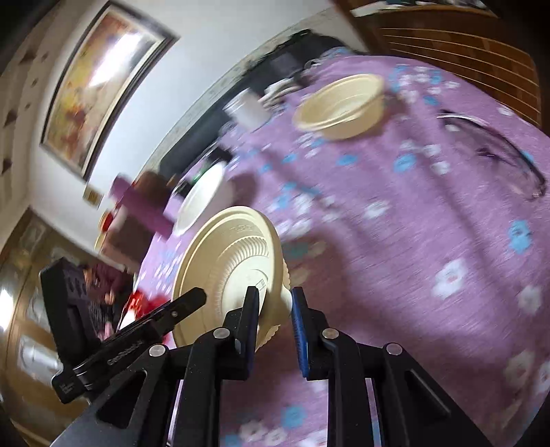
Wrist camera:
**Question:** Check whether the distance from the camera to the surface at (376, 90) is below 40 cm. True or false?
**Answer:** True.

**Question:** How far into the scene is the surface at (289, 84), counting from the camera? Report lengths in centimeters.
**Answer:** 51.4 cm.

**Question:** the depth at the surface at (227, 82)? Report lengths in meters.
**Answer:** 1.376 m.

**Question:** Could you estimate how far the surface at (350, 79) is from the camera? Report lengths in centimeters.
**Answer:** 25.9 cm.

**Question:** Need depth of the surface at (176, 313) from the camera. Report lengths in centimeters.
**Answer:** 15.6 cm.

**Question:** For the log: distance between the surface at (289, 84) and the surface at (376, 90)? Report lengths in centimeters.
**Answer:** 42.6 cm.

